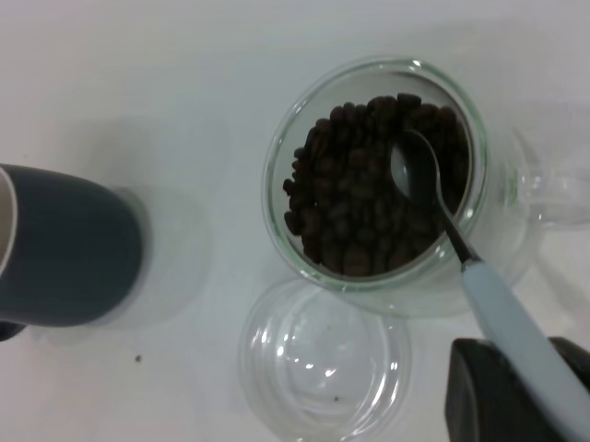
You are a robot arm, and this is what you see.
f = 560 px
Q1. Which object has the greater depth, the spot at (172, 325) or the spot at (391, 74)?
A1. spot at (172, 325)

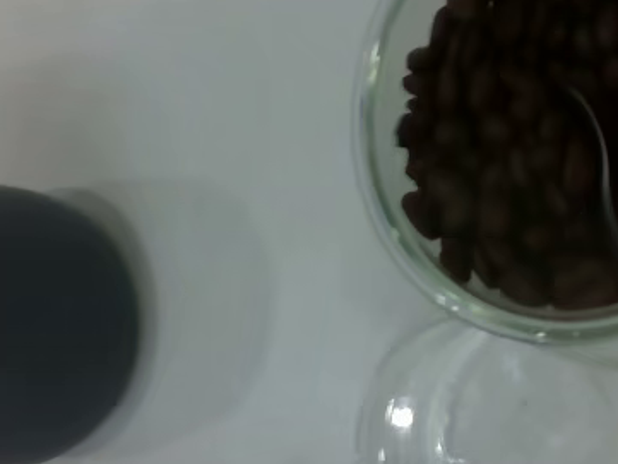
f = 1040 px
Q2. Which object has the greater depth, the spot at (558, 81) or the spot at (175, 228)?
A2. spot at (175, 228)

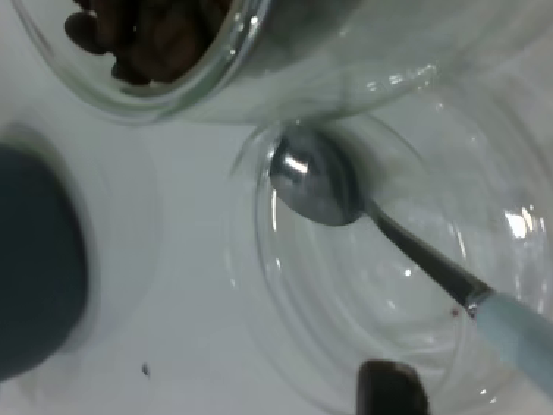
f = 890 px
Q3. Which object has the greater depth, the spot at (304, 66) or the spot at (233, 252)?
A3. spot at (233, 252)

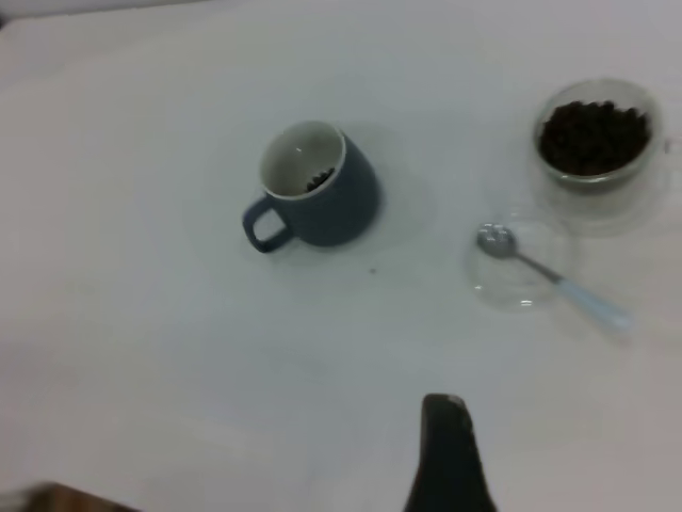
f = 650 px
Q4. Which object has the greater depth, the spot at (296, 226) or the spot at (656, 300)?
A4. spot at (296, 226)

